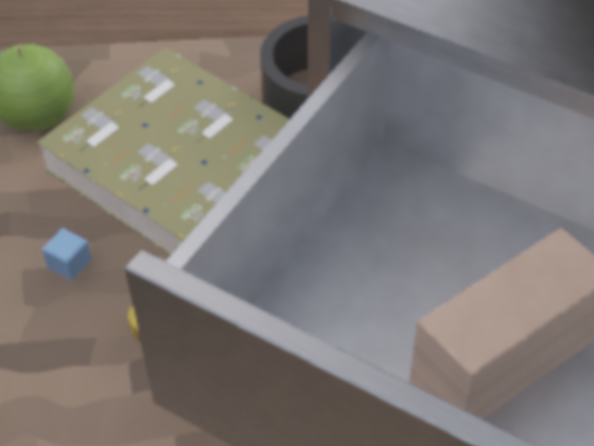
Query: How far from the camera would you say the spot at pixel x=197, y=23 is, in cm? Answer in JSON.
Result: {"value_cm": 203.9}
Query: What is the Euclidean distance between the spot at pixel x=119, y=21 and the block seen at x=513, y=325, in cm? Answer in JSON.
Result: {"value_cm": 164.0}
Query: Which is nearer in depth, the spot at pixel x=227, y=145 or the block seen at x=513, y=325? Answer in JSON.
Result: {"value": "block seen at x=513, y=325"}
